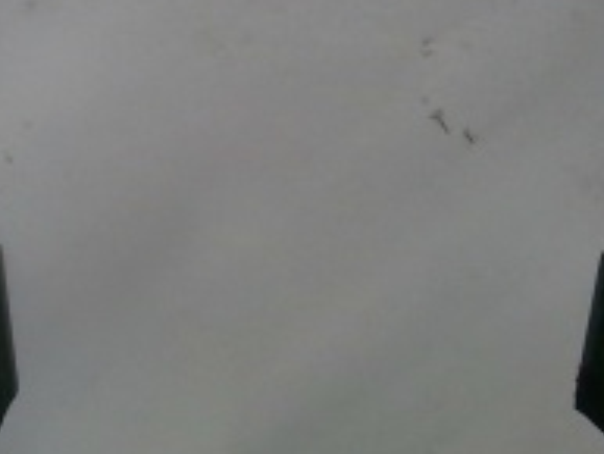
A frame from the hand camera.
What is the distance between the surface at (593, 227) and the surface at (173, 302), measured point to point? The distance separating the surface at (593, 227) and the surface at (173, 302) is roughly 5.0 in.
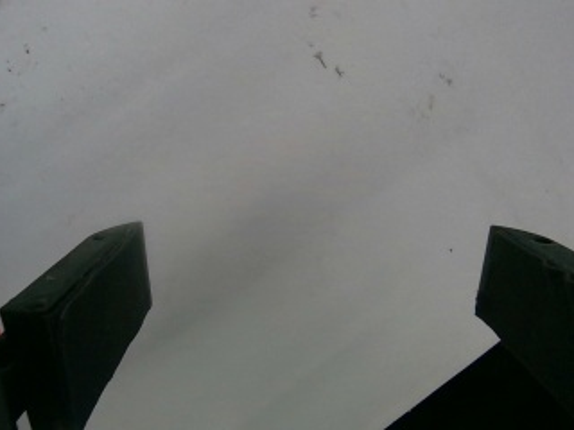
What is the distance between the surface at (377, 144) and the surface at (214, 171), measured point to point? The distance separating the surface at (377, 144) and the surface at (214, 171) is roughly 3.0 in.
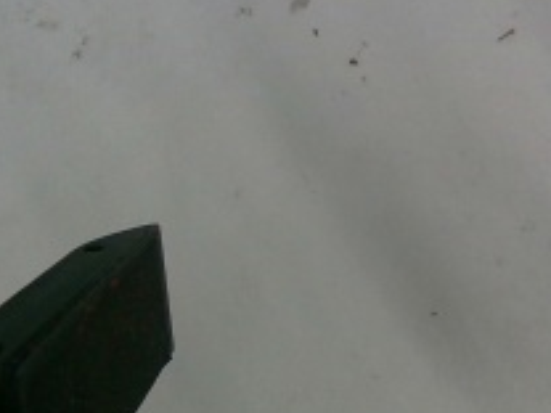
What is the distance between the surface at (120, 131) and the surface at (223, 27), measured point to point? The distance separating the surface at (120, 131) and the surface at (223, 27) is roughly 1.7 in.
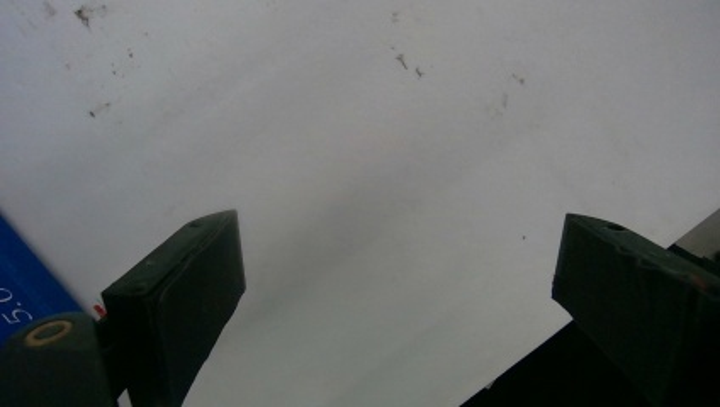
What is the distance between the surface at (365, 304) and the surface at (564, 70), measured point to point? The distance separating the surface at (365, 304) and the surface at (564, 70) is roughly 6.1 in.
